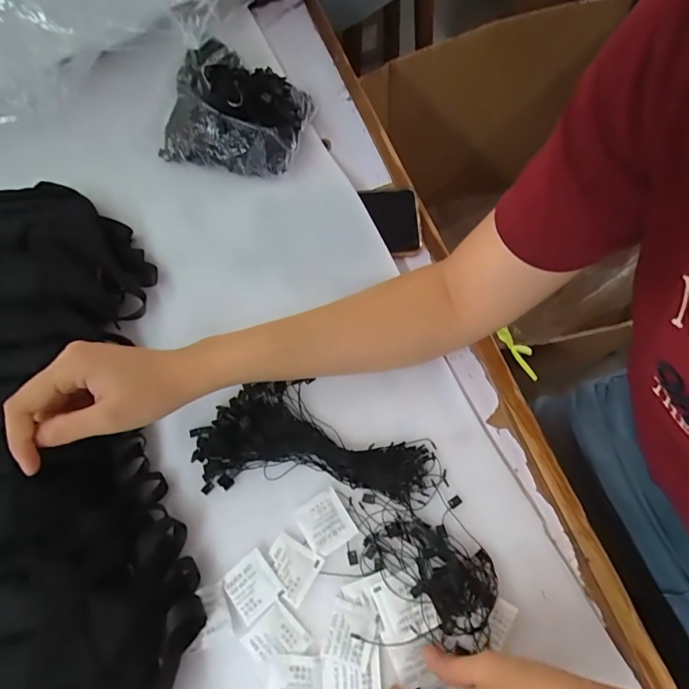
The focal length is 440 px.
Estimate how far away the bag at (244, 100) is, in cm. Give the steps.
Edge pixels: (176, 79), (313, 111)
True size ~ 14.7 cm
Apparent size = sqrt((313 - 176)**2 + (111 - 79)**2) = 141 px
Depth = focal length * true size / apparent size = 440 * 14.7 / 141 = 45.9 cm
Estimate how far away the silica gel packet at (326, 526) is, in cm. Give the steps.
Edge pixels: (310, 500), (340, 547)
True size ~ 4.5 cm
Apparent size = sqrt((340 - 310)**2 + (547 - 500)**2) = 56 px
Depth = focal length * true size / apparent size = 440 * 4.5 / 56 = 35.4 cm
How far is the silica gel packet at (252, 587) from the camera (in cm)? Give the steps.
Edge pixels: (235, 565), (266, 610)
True size ~ 4.3 cm
Apparent size = sqrt((266 - 235)**2 + (610 - 565)**2) = 55 px
Depth = focal length * true size / apparent size = 440 * 4.3 / 55 = 34.4 cm
